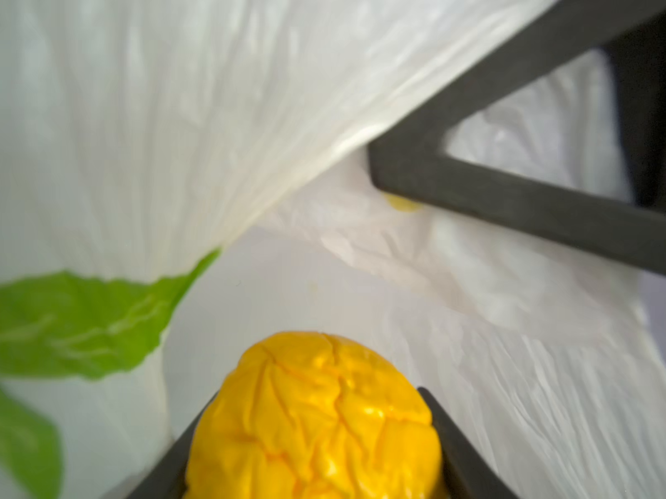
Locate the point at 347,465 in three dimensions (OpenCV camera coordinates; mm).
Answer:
(3, 41, 57)

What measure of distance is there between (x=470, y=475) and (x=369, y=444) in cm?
2.3

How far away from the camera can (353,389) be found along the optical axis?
2.62 inches

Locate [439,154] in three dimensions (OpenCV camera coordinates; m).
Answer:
(0.022, -0.018, 0.058)

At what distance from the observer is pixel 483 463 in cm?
6.5

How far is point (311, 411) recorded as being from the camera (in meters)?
0.06

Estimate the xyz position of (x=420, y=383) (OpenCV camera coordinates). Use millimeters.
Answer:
(69, 100, 228)

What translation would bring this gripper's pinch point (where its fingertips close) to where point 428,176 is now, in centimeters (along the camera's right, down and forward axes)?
(2.4, -6.4, -3.5)

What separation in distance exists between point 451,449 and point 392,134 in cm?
7.0

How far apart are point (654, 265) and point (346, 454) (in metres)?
0.07

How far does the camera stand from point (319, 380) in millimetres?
66

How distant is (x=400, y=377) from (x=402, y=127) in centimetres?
5.8

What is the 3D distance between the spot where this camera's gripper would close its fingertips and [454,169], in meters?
0.08

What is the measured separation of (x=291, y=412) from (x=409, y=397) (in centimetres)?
3.1

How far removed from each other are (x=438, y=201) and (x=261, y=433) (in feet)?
0.19

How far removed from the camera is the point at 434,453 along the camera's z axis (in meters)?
0.07

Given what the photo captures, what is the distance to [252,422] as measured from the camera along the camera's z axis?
61 mm

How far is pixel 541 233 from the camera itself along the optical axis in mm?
58

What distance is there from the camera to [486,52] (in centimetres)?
5.2

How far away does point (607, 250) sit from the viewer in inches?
2.20
